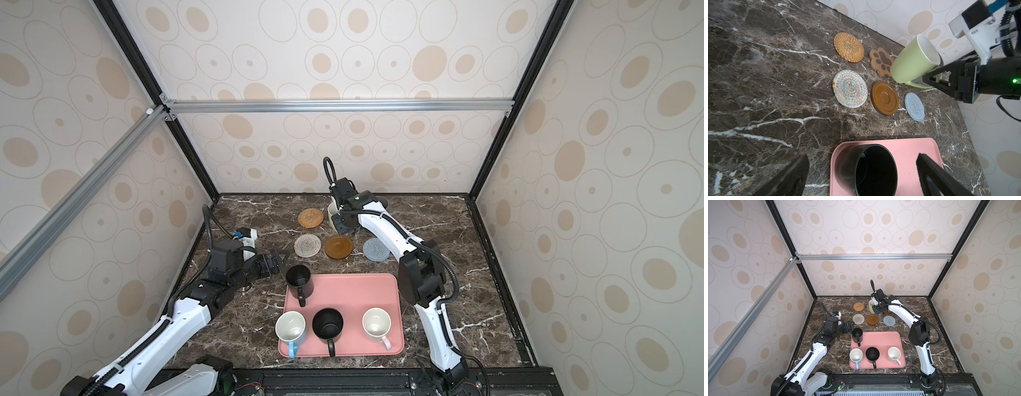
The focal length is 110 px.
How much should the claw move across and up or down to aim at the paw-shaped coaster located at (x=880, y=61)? 2.7 in to the right, 0.8 in up
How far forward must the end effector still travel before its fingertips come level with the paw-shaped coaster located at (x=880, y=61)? around 14.2 in
